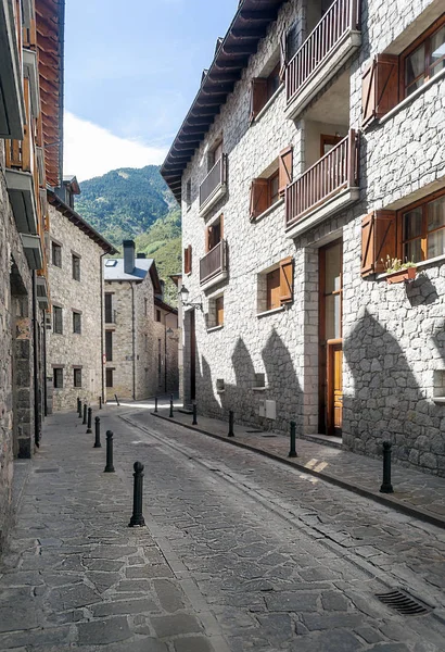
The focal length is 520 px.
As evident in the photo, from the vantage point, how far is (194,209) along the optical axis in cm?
2217

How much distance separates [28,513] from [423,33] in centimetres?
930

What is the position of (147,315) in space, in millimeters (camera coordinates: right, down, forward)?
(-5742, -785, 39406)

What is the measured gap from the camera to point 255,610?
3.70 m

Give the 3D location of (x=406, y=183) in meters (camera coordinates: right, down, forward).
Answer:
(3.04, -2.36, 8.55)

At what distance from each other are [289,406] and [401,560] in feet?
27.1

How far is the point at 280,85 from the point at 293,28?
129 cm

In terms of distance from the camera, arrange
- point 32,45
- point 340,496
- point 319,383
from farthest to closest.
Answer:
point 319,383
point 32,45
point 340,496

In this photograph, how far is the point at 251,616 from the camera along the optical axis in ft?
11.8

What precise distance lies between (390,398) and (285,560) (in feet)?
16.3

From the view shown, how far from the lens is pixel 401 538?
5.20m

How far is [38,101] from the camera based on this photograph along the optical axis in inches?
410

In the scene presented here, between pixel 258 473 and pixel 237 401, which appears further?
pixel 237 401

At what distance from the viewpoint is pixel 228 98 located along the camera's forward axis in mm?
17438

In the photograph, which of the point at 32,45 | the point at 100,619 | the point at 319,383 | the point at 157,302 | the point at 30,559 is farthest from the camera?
the point at 157,302

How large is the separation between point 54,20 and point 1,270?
745 centimetres

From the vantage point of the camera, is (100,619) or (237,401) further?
(237,401)

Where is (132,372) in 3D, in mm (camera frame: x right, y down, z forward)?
(-6210, 3199, 35906)

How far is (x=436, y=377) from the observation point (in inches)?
310

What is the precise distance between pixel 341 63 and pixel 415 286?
5.12 m

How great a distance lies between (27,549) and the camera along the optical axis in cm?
487

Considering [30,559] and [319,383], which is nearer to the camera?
[30,559]

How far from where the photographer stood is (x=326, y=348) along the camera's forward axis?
12.1 meters
